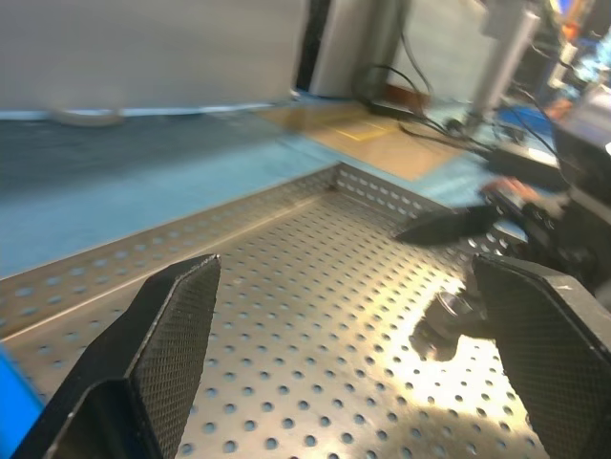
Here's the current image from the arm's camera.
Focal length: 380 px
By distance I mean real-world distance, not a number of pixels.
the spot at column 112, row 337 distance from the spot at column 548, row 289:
84 mm
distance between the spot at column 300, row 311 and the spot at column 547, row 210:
175 mm
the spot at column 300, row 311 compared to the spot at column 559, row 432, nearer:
The spot at column 559, row 432
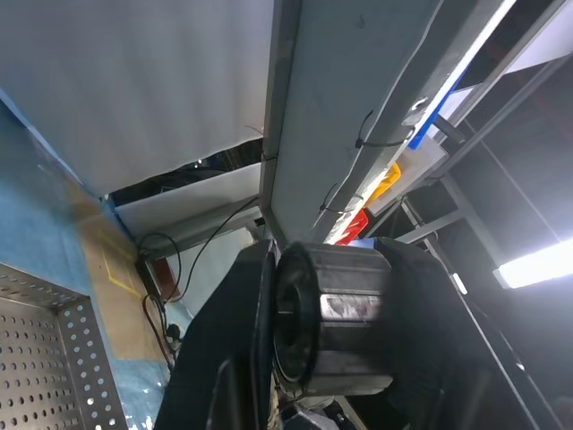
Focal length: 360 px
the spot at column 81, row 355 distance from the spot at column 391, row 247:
453 mm
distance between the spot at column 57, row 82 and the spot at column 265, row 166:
342 mm
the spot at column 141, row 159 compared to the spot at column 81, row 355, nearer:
The spot at column 81, row 355
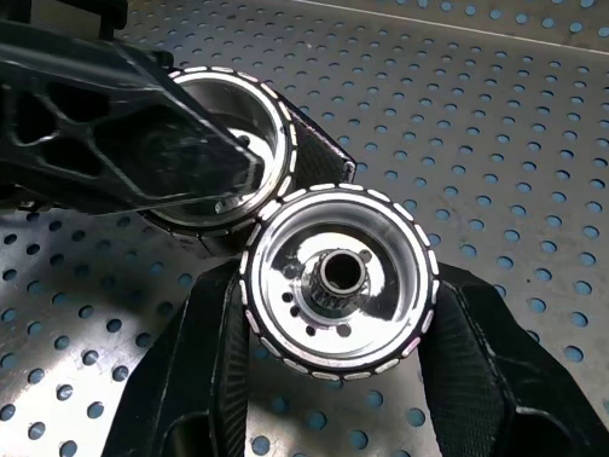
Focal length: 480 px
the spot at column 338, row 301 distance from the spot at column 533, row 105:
225 mm
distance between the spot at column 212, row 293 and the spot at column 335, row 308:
23 mm
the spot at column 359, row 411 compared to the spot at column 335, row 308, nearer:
The spot at column 335, row 308
